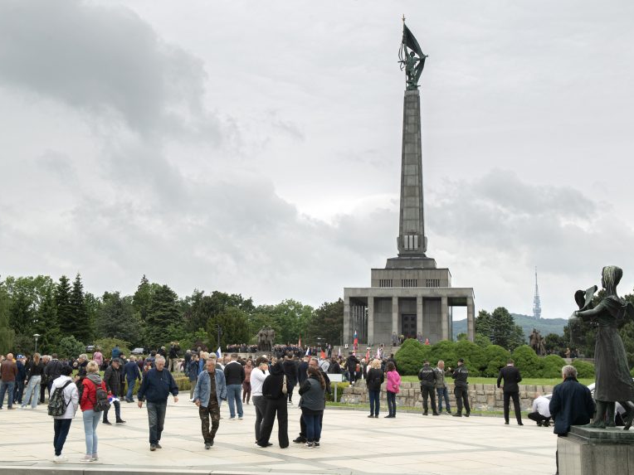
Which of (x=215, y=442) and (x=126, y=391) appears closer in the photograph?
(x=215, y=442)

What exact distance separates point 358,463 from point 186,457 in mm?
3117

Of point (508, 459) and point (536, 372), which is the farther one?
point (536, 372)

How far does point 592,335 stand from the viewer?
60.2 meters

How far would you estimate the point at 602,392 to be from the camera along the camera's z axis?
1061cm

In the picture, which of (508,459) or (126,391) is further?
(126,391)

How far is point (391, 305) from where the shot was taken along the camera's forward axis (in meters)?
77.0

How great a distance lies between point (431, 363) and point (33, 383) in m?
21.3

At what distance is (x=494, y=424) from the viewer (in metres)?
22.7

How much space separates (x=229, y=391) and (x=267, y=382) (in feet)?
22.1

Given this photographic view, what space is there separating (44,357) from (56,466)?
527 inches

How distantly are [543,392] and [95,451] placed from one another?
19.3 meters

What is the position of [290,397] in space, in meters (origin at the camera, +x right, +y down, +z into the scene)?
(-0.89, 5.44, 26.73)

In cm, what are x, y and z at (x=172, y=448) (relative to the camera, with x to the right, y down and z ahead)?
(-281, 410, 1526)

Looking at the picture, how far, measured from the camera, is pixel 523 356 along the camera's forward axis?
38582mm

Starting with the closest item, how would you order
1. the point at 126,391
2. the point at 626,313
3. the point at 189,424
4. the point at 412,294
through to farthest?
the point at 626,313, the point at 189,424, the point at 126,391, the point at 412,294

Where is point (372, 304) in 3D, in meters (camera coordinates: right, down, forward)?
(5.30, 6.45, 75.40)

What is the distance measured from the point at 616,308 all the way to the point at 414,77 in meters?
69.7

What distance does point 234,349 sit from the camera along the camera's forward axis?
5667cm

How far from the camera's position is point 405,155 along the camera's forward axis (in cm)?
7544

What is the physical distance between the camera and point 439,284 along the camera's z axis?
3006 inches

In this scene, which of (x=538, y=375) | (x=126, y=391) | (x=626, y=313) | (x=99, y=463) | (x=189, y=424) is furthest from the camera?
(x=538, y=375)

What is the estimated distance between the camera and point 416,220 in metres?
75.6
